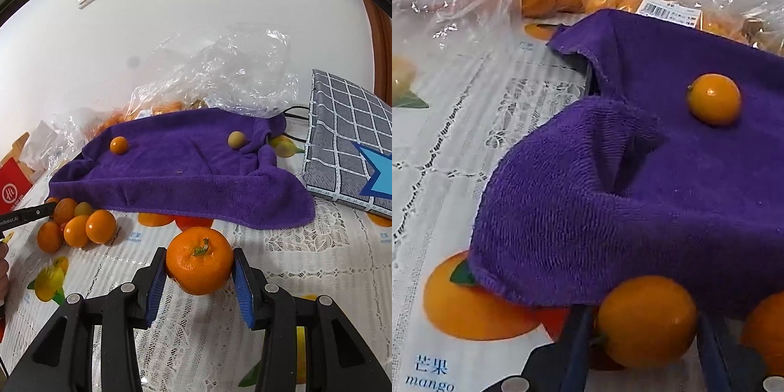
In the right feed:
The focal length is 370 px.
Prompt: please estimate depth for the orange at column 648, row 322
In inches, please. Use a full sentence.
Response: From the viewpoint of this photo, the orange at column 648, row 322 is 4.3 inches away.

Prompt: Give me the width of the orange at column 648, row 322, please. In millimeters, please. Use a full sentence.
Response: The real-world width of the orange at column 648, row 322 is close to 31 millimeters.

